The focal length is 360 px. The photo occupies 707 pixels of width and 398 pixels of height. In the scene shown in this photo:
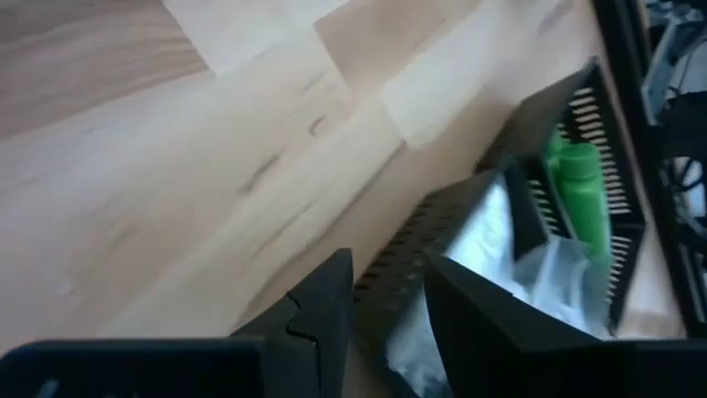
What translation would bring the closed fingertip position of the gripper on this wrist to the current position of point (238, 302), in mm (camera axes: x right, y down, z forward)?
(-58, 21, 33)

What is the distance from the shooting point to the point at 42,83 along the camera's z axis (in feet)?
0.36

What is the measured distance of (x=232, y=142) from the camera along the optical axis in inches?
5.65

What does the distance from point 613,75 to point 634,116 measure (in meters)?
0.06

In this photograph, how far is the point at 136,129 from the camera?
0.12m

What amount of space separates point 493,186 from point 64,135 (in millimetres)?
160

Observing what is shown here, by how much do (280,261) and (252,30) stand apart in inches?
3.89

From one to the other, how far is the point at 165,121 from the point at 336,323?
0.331ft

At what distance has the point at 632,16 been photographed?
15.98 inches

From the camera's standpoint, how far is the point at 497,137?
24.9cm

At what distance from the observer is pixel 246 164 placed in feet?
0.48

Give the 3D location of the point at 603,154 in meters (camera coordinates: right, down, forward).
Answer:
(0.186, -0.036, 0.267)

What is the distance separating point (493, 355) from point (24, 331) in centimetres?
12.9

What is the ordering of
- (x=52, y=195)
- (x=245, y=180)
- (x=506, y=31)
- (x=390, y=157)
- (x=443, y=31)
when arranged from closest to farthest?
1. (x=52, y=195)
2. (x=245, y=180)
3. (x=390, y=157)
4. (x=443, y=31)
5. (x=506, y=31)

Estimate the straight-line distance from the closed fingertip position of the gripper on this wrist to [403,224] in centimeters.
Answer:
8.7

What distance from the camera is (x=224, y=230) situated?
140mm

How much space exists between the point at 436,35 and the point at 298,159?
13.1 centimetres

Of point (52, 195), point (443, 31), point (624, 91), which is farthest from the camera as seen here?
point (624, 91)

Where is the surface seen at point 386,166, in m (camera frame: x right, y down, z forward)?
(0.016, -0.019, 0.193)

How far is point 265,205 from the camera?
151 millimetres

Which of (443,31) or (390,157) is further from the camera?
(443,31)

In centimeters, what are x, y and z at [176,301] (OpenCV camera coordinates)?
(-6.6, 3.6, 12.9)

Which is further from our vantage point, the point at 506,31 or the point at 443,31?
the point at 506,31

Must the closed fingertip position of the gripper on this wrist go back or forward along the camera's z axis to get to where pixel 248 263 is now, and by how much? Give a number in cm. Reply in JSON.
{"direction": "forward", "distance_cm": 3.6}

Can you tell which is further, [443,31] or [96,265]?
[443,31]

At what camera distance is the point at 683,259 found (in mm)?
497

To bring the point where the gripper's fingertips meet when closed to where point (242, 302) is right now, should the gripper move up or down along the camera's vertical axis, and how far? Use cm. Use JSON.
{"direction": "down", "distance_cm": 2.1}
